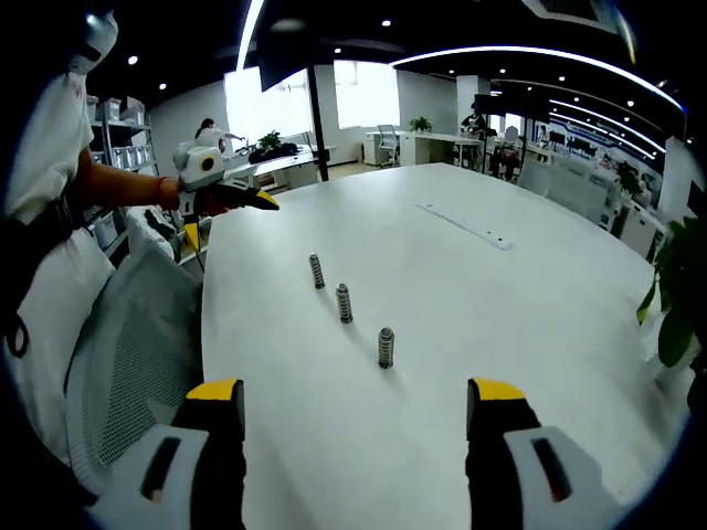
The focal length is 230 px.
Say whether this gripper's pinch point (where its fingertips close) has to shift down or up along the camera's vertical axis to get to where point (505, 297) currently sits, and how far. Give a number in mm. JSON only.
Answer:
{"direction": "up", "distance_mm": 25}

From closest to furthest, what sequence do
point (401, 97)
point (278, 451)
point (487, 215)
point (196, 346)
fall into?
point (278, 451) → point (196, 346) → point (487, 215) → point (401, 97)

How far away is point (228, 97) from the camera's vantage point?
2.936m

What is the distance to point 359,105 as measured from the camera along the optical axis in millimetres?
4200

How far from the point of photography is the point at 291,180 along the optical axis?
114.06 inches

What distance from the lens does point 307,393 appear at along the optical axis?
223 millimetres

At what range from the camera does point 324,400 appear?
0.708ft

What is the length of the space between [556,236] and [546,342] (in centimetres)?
40.2

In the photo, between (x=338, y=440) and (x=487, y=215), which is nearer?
(x=338, y=440)

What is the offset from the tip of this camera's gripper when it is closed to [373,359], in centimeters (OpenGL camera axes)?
(1.5, -3.6, -12.9)

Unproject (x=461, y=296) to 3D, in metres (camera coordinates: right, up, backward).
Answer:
(0.154, -0.033, -0.322)

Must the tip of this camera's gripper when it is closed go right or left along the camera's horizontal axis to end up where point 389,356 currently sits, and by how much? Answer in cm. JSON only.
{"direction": "right", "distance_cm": 2.9}

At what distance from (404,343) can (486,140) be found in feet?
13.417

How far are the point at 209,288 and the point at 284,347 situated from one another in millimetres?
232

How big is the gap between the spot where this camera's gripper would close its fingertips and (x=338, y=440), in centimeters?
11.2

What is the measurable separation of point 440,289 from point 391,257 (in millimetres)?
115

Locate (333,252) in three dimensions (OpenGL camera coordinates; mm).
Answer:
(-47, 42, -450)

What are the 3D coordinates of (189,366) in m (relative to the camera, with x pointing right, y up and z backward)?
(-0.248, -0.136, -0.258)

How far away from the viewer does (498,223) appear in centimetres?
50.8

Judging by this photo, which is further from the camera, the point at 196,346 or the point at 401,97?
the point at 401,97

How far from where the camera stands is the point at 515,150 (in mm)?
3089

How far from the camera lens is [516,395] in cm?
7.6

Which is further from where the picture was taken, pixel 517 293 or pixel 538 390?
pixel 517 293

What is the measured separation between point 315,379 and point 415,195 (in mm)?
618

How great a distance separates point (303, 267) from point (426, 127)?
4.522 m

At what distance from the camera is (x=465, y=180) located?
0.851m

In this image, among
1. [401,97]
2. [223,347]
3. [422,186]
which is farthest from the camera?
[401,97]
